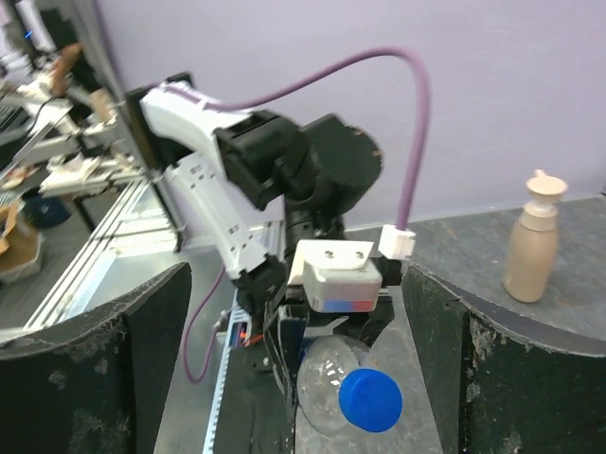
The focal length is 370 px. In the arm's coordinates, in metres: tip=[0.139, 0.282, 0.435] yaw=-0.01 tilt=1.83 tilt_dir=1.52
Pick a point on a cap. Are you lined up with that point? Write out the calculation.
Cap: at (371, 402)
Going straight down, the gripper lands at: (332, 417)
Offset right in the picture ≈ 0.023 m
Offset up in the picture ≈ -0.010 m (measured in the arm's xy plane; from this camera angle, the point appears above the landing spot)
Picture right, in the arm's axes = (cos(yaw), sin(yaw)) = (cos(-0.01), sin(-0.01)) = (1.000, -0.010)
Picture up, in the arm's axes = (-sin(yaw), cos(yaw)) = (0.010, 1.000)
Move = offset right · picture right + offset up · picture up = 0.023 · (1.000, -0.010) + (-0.010) · (0.010, 1.000) = (0.023, -0.010) m
Target = tip + move = (0.139, 0.282) + (0.023, -0.010) = (0.162, 0.272) m
Distance to move = √(0.023² + (-0.010)²) = 0.025 m
Lined up (within 0.02 m)? 0.025 ≥ 0.02, so no
